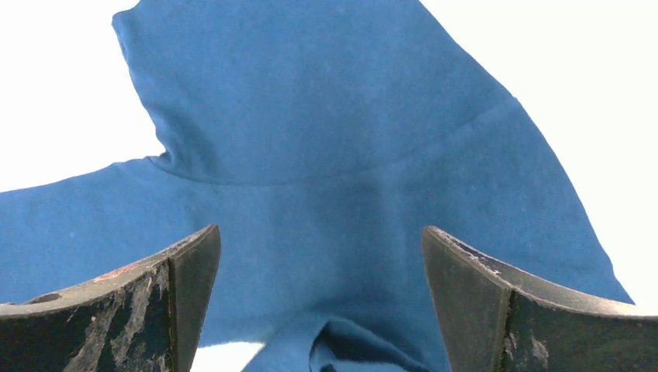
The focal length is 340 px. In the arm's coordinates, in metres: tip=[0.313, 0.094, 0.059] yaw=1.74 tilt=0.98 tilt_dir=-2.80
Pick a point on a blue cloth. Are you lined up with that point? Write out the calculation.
Blue cloth: pixel (346, 137)
Going straight down, the gripper lands at: (341, 231)
Offset right in the picture ≈ 0.003 m
Offset up in the picture ≈ 0.053 m
Picture right, in the arm's axes = (cos(yaw), sin(yaw)) = (cos(1.74), sin(1.74)) = (-0.168, 0.986)
Picture up, in the arm's axes = (-sin(yaw), cos(yaw)) = (-0.986, -0.168)
Move = offset right × picture right + offset up × picture up = 0.003 × (-0.168, 0.986) + 0.053 × (-0.986, -0.168) = (-0.053, -0.006) m
New position = tip + move = (0.313, 0.094) + (-0.053, -0.006) = (0.260, 0.088) m
Length of the move = √((-0.053)² + (-0.006)²) = 0.053 m
Lined up (within 0.02 m)? 0.053 ≥ 0.02, so no
